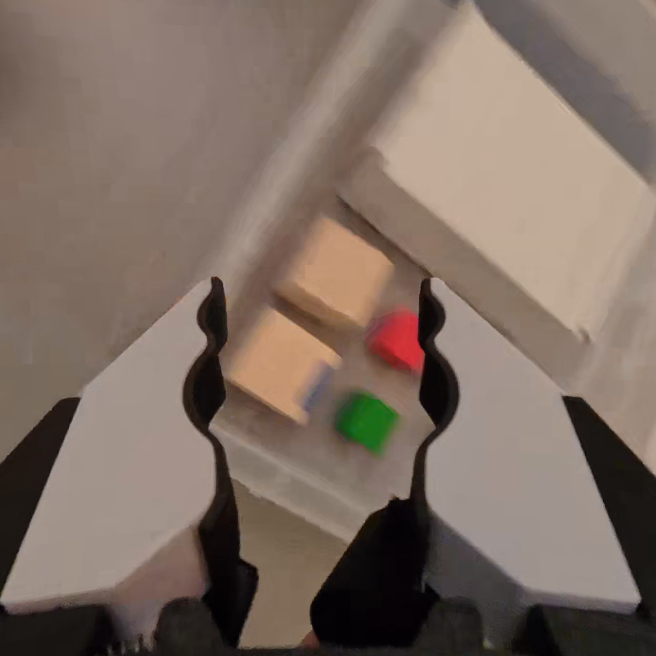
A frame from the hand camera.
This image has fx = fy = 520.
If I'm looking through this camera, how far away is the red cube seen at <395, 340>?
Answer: 0.285 m
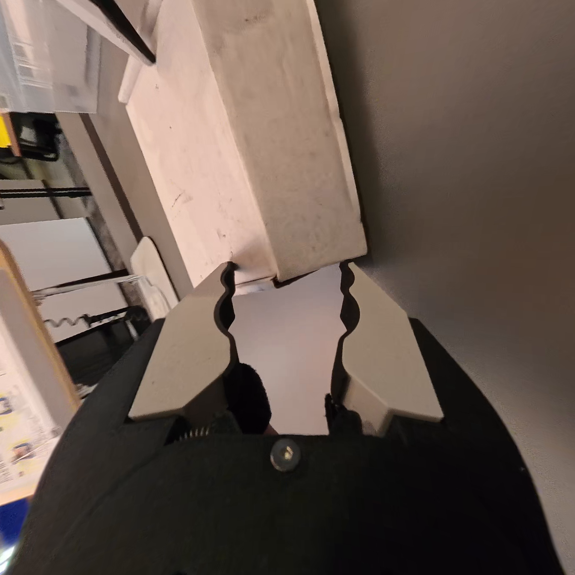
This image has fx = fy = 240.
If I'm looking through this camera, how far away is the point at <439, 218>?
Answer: 0.113 m
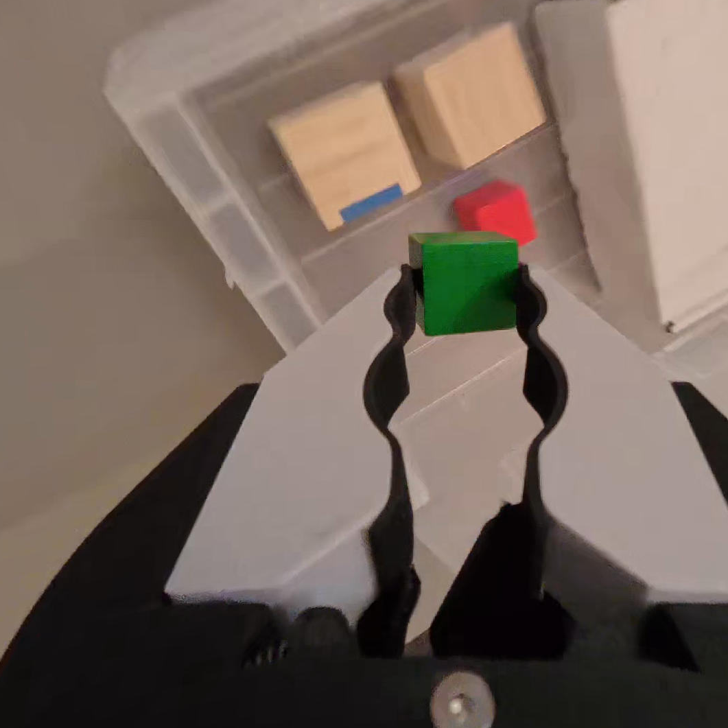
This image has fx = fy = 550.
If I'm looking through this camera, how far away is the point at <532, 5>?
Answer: 0.220 m
